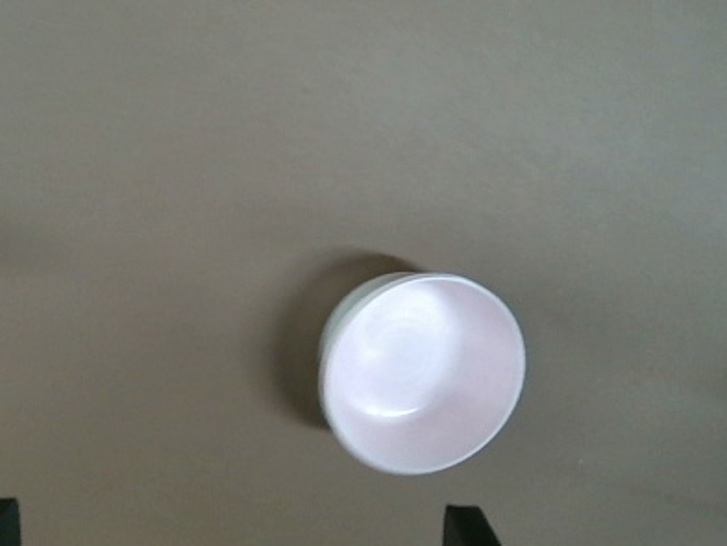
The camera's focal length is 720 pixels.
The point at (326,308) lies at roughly 433 millimetres from the camera.
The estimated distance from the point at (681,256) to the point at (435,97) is 209 millimetres.
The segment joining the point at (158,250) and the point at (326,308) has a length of 106 millimetres.
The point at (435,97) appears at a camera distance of 419 millimetres.
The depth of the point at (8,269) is 369 millimetres.
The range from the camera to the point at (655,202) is 485 millimetres.
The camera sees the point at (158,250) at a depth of 392 millimetres.
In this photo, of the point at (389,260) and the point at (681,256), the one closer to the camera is the point at (389,260).
